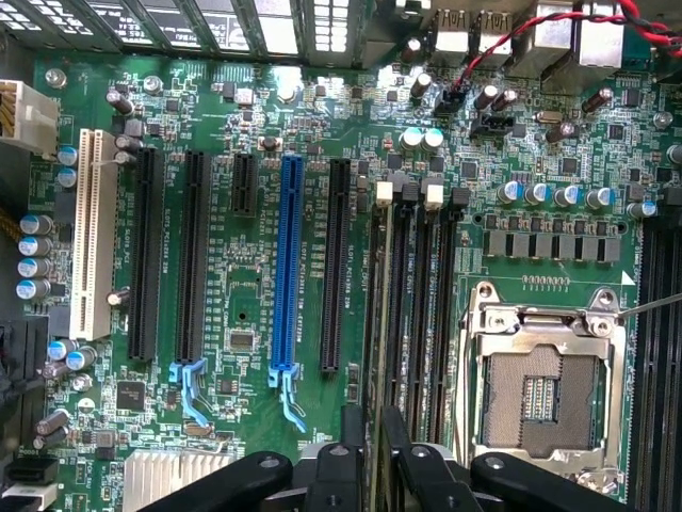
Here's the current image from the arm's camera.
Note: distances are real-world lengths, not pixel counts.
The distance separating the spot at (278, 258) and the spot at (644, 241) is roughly 6.6 inches.
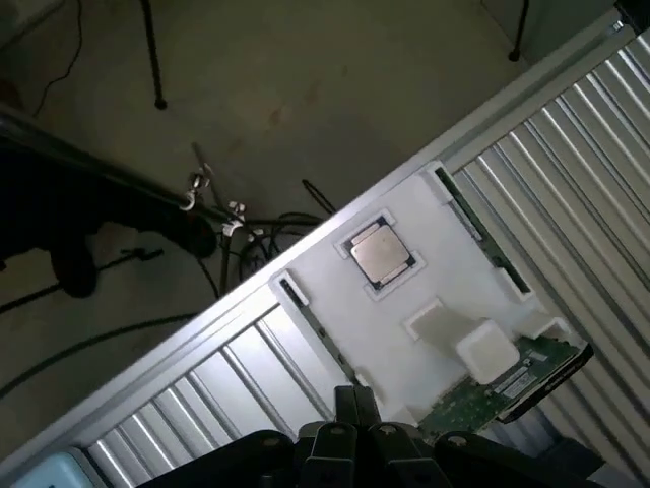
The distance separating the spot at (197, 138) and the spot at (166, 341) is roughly 40.2 inches.
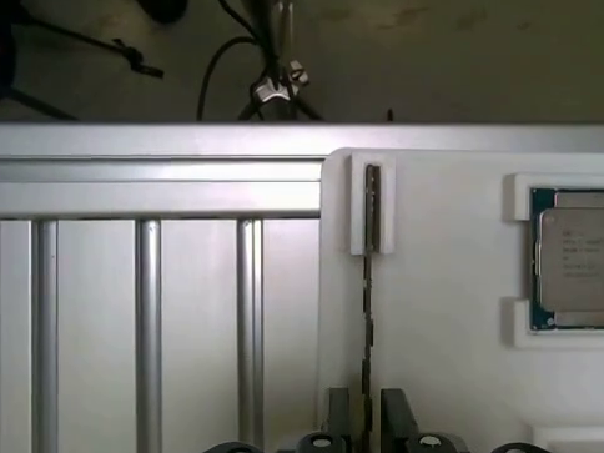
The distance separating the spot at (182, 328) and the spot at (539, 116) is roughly 41.8 inches.
